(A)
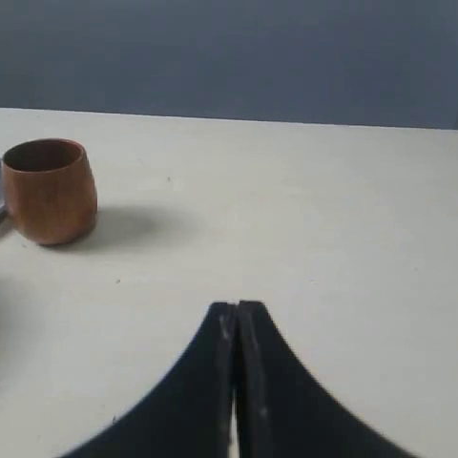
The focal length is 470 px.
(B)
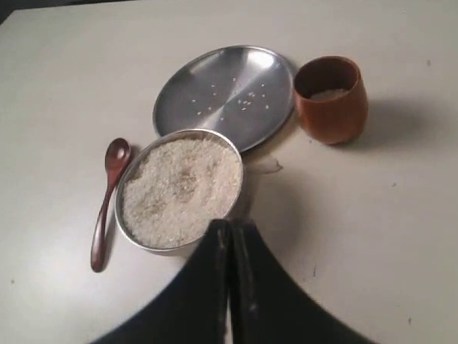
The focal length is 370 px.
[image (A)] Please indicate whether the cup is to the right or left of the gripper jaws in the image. left
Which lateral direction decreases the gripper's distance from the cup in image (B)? right
